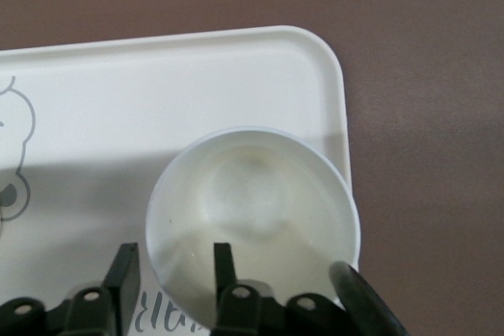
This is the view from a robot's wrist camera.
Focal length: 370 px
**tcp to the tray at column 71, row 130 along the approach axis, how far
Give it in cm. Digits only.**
7.3

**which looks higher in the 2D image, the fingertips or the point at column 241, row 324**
the fingertips

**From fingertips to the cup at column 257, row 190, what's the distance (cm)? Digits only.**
6.6

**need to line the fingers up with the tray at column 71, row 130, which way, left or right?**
left

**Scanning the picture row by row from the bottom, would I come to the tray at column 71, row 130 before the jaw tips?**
no

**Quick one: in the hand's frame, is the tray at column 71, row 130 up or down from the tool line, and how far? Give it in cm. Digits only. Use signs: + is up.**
4.9

